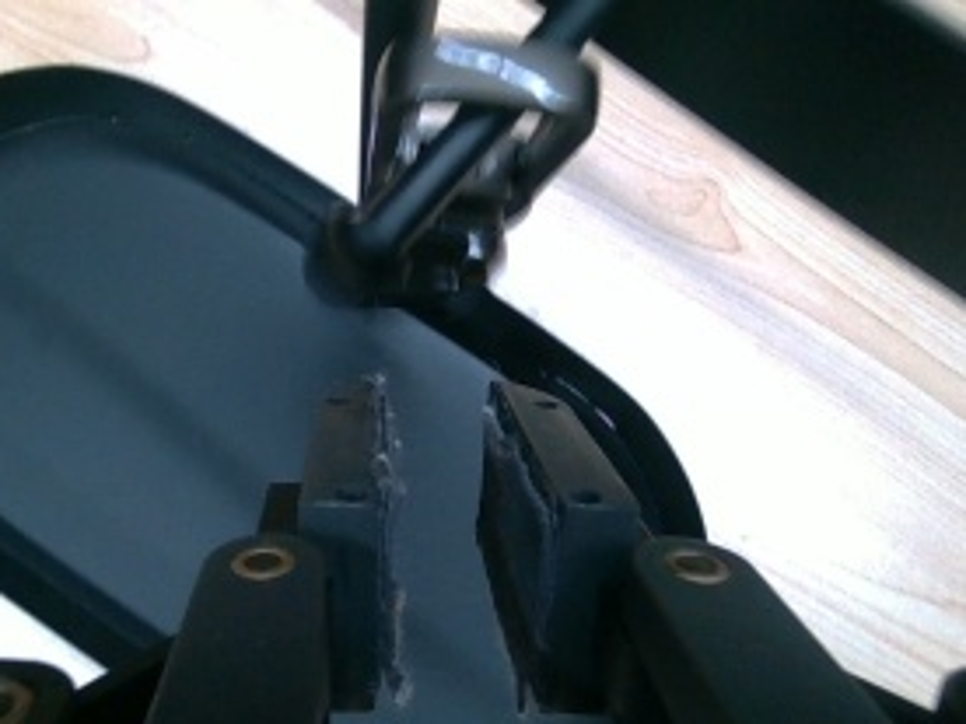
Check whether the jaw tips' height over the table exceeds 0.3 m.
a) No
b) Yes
a
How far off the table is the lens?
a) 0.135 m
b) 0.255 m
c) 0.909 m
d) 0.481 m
b
